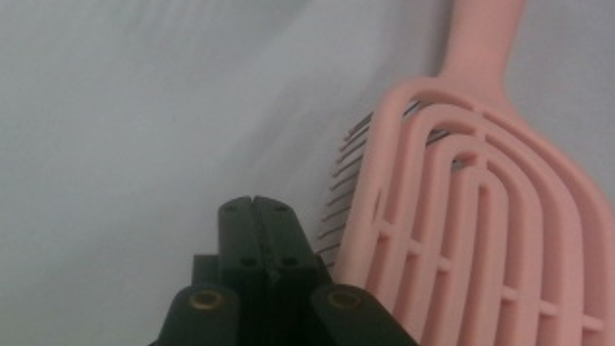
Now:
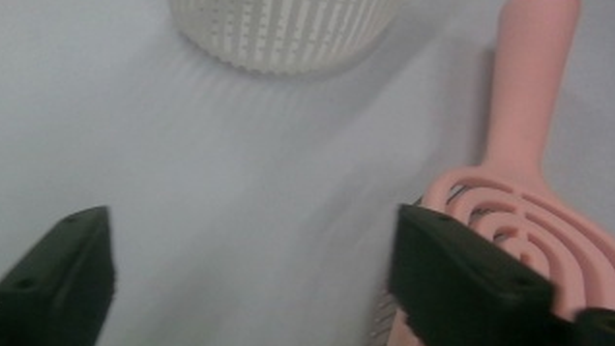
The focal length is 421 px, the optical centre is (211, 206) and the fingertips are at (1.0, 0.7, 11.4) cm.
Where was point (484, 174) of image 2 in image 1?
[443, 87]
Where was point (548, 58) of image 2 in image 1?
out of view
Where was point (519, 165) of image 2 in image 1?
[480, 76]
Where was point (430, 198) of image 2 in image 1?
[382, 115]
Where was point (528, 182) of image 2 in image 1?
[490, 97]
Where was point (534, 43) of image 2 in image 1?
out of view
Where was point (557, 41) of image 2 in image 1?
out of view
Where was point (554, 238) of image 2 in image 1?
[513, 165]
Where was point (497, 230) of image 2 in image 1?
[456, 157]
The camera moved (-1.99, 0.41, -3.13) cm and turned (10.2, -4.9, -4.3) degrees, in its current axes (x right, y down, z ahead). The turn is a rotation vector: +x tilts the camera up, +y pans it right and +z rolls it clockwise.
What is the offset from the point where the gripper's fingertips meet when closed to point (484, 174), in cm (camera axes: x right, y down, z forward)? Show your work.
Match in image 1: (443, 87)
Lens distortion: small
Corrected for the turn = (443, 87) rotated by (-10.2, 4.9, 4.3) degrees = (490, 180)
Shift in x = 490 - 484 = 6 px, too small to triangulate
Depth ≈ 14.7 cm
Right of the camera = (x - centre x) × depth / focal length = (484 - 211) × 14.7 / 421 = 9.5 cm
Down from the camera = (y - centre y) × depth / focal length = (174 - 206) × 14.7 / 421 = -1.1 cm
Offset = (right, down, depth) - fingertips = (9.5, -1.1, 14.7) - (1.0, 0.7, 11.4) = (8.5, -1.8, 3.3) cm
Between the fingers? no
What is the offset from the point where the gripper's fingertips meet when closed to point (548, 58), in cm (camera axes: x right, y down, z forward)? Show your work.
Match in image 1: out of view, so can't triangulate
Depth ≈ 17.6 cm
Right of the camera ≈ 14.2 cm
Down from the camera ≈ -6.3 cm
Offset = (right, down, depth) - fingertips = (14.2, -6.3, 17.6) - (1.0, 0.7, 11.4) = (13.2, -7.0, 6.2) cm
Between the fingers? no
